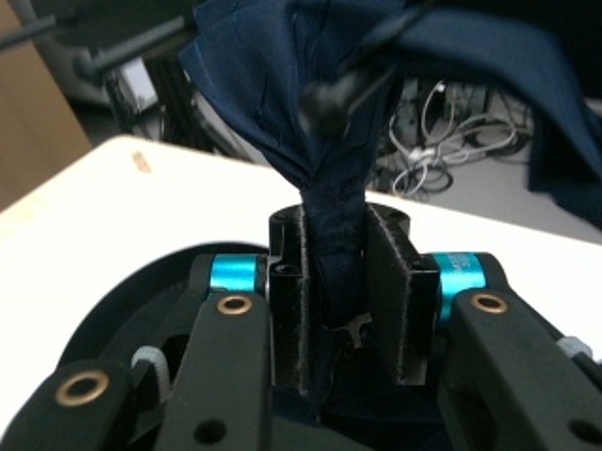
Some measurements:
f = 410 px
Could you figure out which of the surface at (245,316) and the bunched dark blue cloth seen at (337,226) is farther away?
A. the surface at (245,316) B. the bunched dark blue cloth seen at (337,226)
B.
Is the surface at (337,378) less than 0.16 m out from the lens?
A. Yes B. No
A.
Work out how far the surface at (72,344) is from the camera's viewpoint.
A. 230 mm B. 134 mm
A.
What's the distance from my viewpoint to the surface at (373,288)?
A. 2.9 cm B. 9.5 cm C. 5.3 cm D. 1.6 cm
B.
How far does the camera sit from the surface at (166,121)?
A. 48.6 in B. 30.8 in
A.
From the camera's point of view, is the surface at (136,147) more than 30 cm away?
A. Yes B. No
A.
